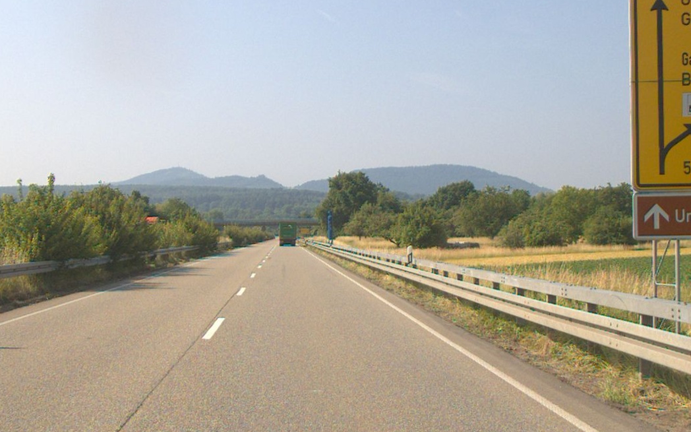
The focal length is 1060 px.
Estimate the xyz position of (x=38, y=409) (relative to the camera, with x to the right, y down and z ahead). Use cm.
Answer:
(-272, 163, 932)

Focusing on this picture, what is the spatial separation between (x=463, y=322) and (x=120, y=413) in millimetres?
11595

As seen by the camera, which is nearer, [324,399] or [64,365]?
[324,399]

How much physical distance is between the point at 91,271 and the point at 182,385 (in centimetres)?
2704

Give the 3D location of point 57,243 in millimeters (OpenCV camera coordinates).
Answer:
(-8054, 718, 29523)

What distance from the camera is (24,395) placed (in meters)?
10.2

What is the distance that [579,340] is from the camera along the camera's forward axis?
13604mm

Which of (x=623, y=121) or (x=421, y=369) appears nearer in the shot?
(x=421, y=369)

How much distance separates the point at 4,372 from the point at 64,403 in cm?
251

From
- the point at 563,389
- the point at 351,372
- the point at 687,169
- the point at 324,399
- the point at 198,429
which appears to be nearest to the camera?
the point at 198,429

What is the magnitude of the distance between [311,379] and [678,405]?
3.83 meters

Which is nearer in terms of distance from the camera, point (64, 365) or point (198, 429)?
point (198, 429)

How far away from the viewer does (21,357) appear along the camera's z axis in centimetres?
1323

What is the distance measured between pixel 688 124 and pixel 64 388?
31.6ft

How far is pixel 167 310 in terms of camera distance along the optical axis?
864 inches

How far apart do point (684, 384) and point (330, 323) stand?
943 cm

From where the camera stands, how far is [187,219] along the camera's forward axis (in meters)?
78.6

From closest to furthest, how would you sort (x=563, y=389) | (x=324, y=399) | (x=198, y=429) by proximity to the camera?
(x=198, y=429) → (x=324, y=399) → (x=563, y=389)

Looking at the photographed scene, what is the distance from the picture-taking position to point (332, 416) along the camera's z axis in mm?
9292

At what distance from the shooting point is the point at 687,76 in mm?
15572

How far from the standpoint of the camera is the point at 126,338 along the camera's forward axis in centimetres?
1591

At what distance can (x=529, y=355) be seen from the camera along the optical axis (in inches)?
607

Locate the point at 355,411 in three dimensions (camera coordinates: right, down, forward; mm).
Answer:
(89, 1675, 9573)
